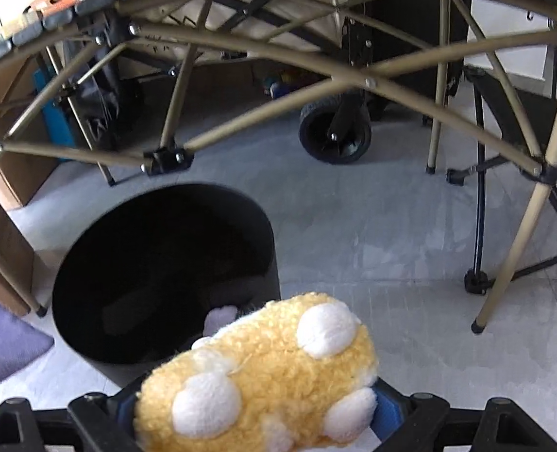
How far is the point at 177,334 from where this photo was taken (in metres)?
0.52

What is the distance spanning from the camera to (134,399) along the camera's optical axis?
9.1 cm

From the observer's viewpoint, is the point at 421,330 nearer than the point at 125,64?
Yes

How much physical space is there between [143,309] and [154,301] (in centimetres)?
2.0

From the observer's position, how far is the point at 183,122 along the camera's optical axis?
1138 mm

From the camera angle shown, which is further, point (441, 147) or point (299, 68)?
point (299, 68)

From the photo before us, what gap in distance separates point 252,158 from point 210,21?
369 millimetres

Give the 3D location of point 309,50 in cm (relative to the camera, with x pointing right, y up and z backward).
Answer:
(7.1, 39.2, -72.9)

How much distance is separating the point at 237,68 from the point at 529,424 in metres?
1.39

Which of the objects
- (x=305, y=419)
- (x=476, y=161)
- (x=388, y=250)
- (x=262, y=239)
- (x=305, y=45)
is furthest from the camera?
(x=476, y=161)

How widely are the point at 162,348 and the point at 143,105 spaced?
111.7 centimetres

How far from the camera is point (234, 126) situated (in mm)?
332

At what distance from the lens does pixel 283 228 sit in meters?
0.72

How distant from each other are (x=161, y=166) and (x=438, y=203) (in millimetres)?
600

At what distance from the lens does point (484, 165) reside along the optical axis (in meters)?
0.52

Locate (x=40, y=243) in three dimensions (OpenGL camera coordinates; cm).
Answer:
(-62.0, -2.1, -79.9)

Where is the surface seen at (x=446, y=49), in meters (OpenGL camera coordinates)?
(0.140, 0.155, -0.255)

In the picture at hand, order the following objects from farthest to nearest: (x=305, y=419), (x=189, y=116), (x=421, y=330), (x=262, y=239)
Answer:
(x=189, y=116) → (x=421, y=330) → (x=262, y=239) → (x=305, y=419)

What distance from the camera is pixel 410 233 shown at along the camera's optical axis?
676 mm

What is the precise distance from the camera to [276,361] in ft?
0.32

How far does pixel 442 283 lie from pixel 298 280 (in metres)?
0.26

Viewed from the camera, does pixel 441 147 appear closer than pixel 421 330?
No

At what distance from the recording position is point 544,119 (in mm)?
483
